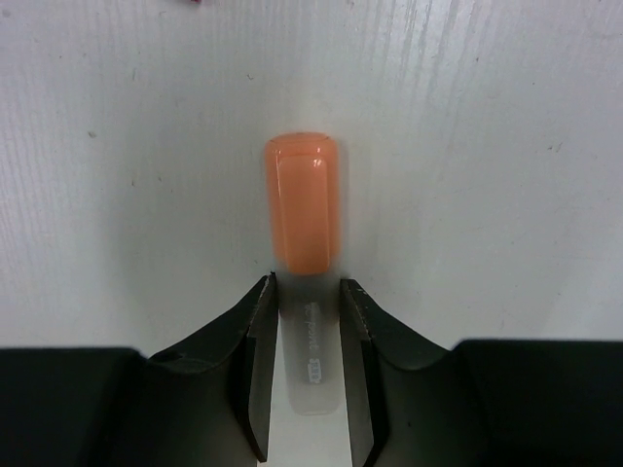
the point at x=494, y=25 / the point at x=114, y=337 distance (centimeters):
18
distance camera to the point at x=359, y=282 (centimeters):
15
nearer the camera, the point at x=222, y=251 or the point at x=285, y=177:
point at x=285, y=177
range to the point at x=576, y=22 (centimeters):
12
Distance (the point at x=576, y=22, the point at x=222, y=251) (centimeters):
14
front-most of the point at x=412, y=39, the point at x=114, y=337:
point at x=412, y=39
